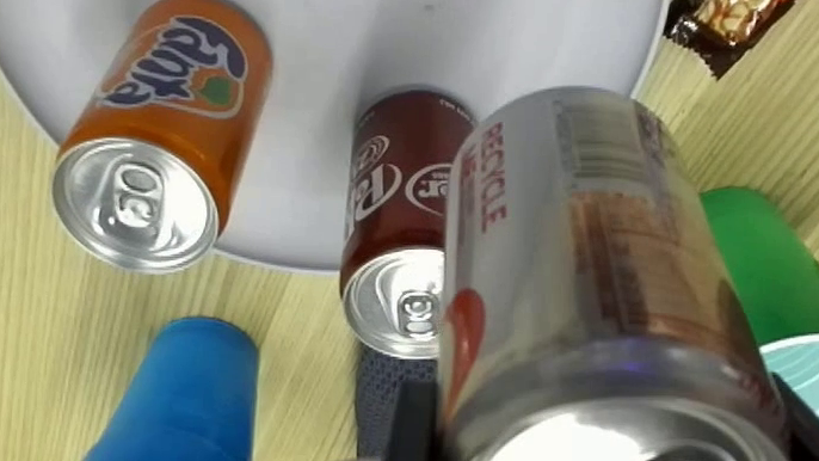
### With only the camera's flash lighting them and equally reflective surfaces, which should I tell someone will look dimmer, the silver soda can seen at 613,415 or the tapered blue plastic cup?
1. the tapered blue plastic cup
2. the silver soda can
1.

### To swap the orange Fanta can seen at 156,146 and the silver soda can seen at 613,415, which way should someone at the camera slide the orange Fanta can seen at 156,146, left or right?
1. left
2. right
2.

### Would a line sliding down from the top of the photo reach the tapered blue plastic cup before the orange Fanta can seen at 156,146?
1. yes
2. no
2.

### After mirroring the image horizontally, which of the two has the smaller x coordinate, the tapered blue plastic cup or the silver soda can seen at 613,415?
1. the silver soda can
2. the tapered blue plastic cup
1.

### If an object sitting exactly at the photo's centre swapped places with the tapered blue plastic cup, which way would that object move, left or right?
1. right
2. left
2.

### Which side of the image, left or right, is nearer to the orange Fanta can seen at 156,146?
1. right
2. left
2.

